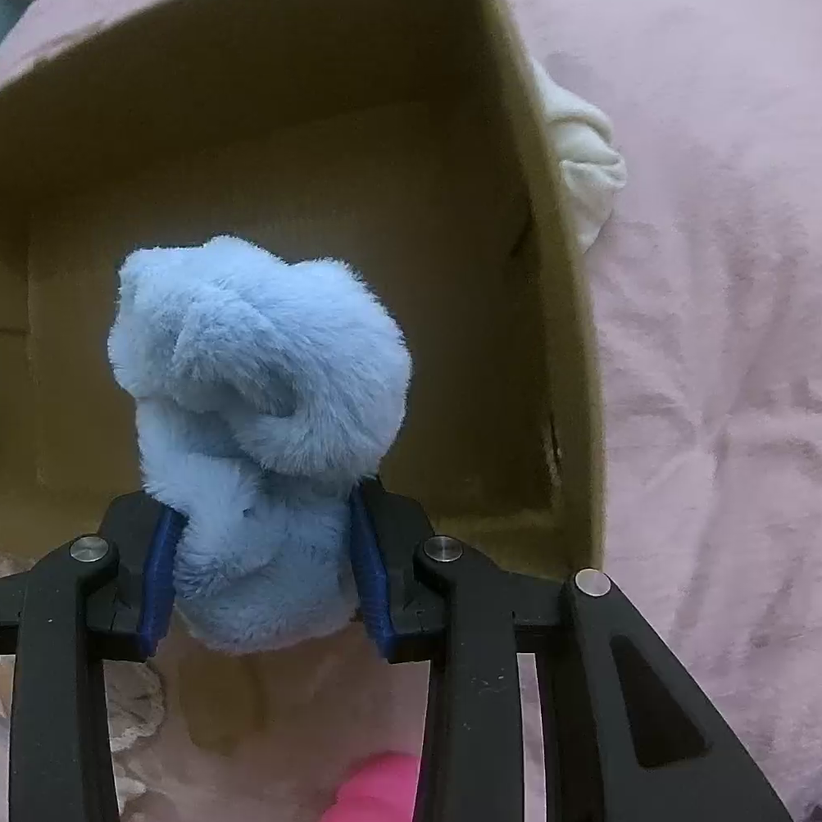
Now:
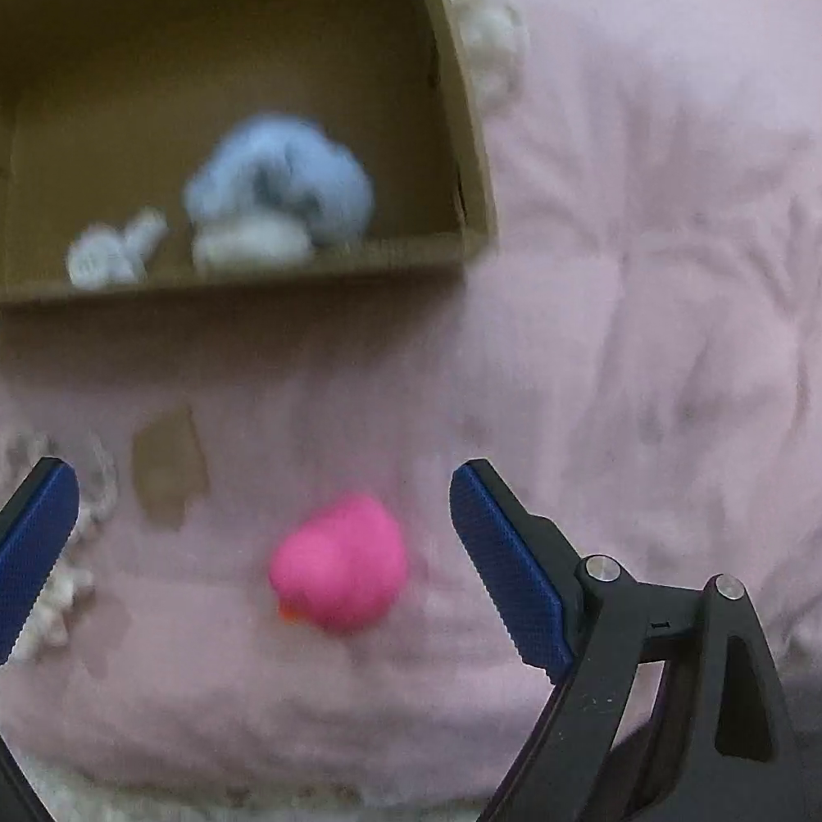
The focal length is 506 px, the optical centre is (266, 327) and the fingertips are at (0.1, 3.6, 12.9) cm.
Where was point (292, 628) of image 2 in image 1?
out of view
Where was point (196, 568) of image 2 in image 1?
[247, 788]
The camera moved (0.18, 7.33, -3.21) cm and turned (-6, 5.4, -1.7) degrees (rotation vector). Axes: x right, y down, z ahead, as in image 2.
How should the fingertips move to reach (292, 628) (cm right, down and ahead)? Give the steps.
In image 1: out of view, so can't triangulate
Depth by eye ~ 16.4 cm
Right of the camera ~ 1.0 cm
Down from the camera ~ 11.2 cm
Offset = (right, down, depth) - fingertips = (1.0, 11.2, 16.4) - (0.1, 3.6, 12.9) = (0.9, 7.6, 3.5) cm
Between the fingers? no
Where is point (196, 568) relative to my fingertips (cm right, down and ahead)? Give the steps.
In image 1: (247, 788)
Lens distortion: too large to triangulate
Depth by eye ~ 19.2 cm
Right of the camera ~ -2.9 cm
Down from the camera ~ 10.0 cm
Offset = (right, down, depth) - fingertips = (-2.9, 10.0, 19.2) - (0.1, 3.6, 12.9) = (-3.0, 6.4, 6.3) cm
Between the fingers? no
